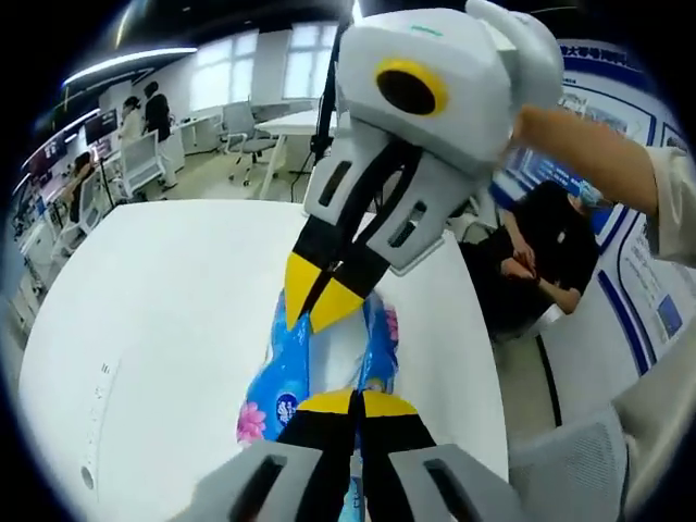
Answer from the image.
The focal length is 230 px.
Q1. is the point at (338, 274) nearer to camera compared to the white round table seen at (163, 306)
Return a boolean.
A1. true

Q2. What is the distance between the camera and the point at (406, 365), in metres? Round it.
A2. ~0.28 m

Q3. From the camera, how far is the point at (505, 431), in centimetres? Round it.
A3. ~22 cm

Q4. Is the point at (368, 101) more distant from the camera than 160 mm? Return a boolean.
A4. false

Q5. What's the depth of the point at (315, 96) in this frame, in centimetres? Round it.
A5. ~284 cm

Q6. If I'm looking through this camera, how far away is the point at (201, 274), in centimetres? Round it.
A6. ~32 cm

